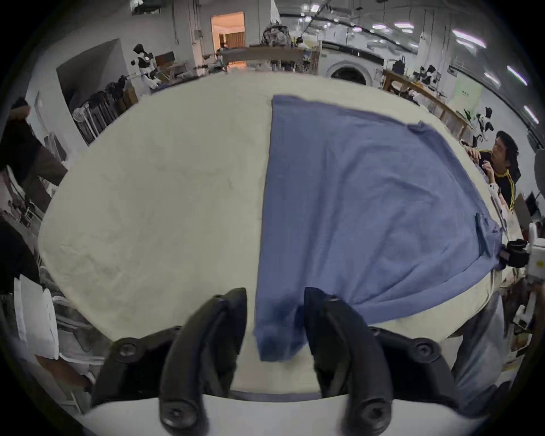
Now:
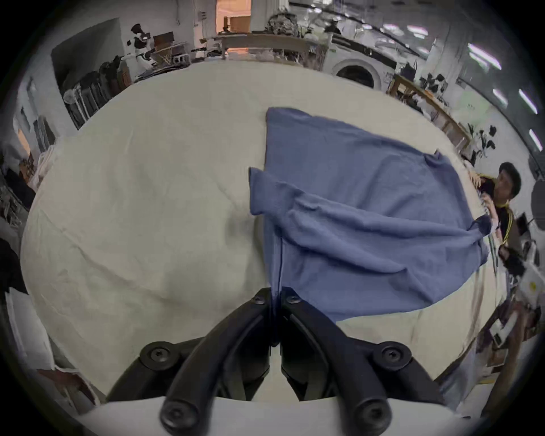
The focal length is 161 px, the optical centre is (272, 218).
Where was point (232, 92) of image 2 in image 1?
[240, 94]
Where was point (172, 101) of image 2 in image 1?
[193, 103]
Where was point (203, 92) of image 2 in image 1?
[217, 96]
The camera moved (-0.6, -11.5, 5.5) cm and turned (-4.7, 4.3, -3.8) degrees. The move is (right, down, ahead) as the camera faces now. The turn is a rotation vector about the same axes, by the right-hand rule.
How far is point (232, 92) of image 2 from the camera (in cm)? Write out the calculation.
Match in image 1: (240, 94)
Lens distortion: too large to triangulate
Depth by eye ≈ 28.9 cm
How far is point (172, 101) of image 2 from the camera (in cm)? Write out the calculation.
Match in image 1: (193, 103)
Lens distortion: too large to triangulate
Depth by eye ≈ 25.8 cm
